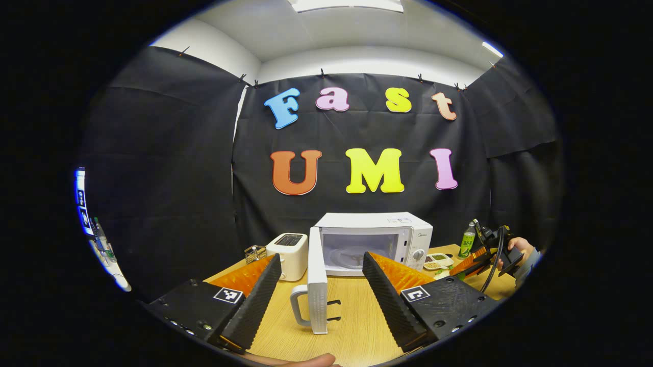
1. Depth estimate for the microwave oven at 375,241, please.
approx. 0.536 m
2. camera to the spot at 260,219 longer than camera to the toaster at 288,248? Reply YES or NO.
YES
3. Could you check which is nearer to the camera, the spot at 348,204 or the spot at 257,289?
the spot at 257,289
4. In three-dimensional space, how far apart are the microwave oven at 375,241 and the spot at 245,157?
approx. 0.857 m
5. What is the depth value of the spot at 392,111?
approx. 0.880 m
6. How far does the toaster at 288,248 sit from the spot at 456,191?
approx. 0.980 m
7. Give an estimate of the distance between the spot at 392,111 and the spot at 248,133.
approx. 0.935 m
